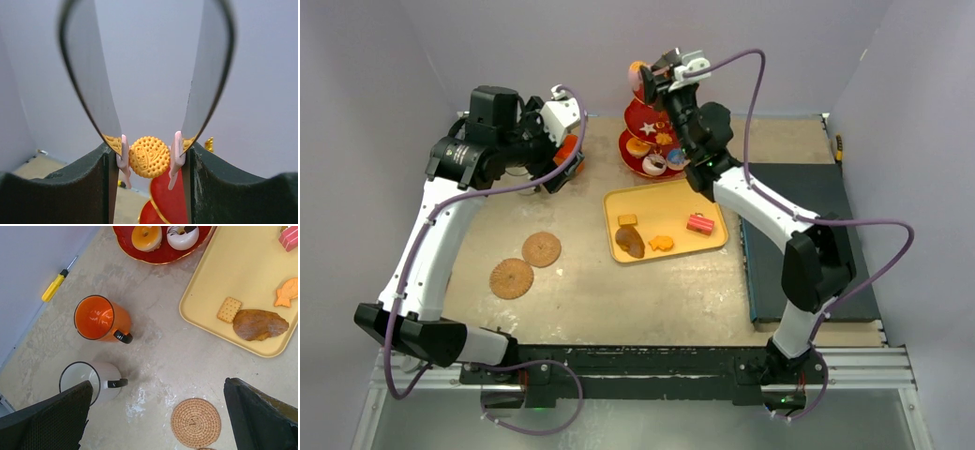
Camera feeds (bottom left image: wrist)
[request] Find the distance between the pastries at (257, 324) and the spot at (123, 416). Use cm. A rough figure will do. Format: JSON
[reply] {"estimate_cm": 34}
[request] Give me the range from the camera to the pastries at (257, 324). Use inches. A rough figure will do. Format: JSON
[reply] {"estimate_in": 16}
